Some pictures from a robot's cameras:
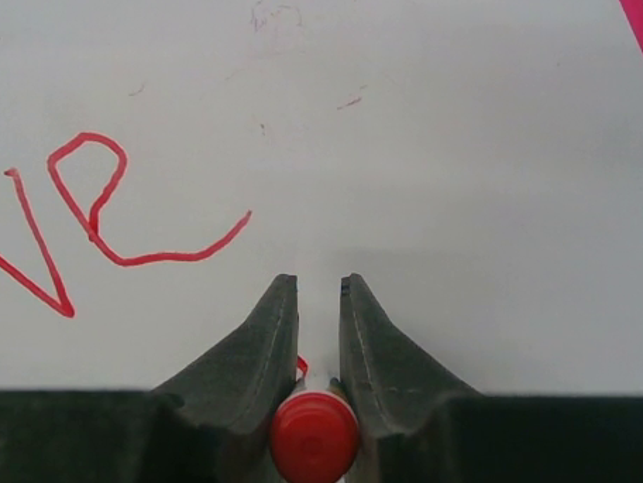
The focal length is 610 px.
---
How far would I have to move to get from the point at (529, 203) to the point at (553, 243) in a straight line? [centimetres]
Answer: ~1.5 centimetres
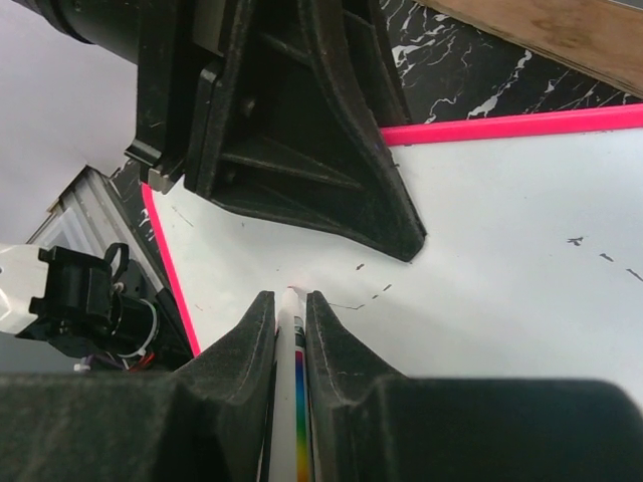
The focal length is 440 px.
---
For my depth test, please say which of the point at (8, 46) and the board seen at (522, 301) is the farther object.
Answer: the point at (8, 46)
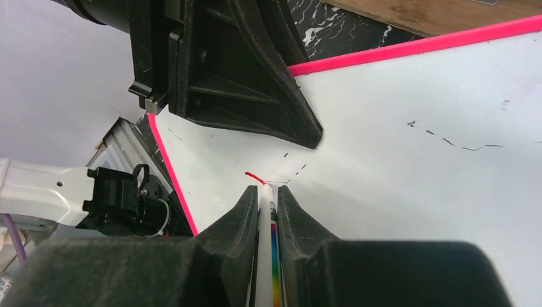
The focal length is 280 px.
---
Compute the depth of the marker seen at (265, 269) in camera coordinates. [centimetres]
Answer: ~8.9 centimetres
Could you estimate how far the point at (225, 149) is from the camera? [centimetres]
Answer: ~20.2 centimetres
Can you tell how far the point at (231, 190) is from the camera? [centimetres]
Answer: ~21.2 centimetres
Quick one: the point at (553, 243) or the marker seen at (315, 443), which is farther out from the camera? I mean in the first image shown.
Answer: the point at (553, 243)
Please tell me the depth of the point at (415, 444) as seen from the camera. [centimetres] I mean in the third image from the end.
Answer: ~4.3 centimetres
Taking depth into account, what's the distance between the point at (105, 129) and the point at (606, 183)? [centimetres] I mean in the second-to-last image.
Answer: ~66.8 centimetres
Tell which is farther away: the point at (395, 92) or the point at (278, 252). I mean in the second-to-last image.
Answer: the point at (278, 252)
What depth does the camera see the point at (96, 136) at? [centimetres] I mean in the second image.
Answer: ~63.7 centimetres
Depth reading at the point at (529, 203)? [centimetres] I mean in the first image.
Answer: ~17.0 centimetres
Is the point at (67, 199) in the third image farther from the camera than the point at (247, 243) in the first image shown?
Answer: yes
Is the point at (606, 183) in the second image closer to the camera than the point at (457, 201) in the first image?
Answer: yes
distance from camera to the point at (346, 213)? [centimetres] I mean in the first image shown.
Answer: ~16.9 centimetres
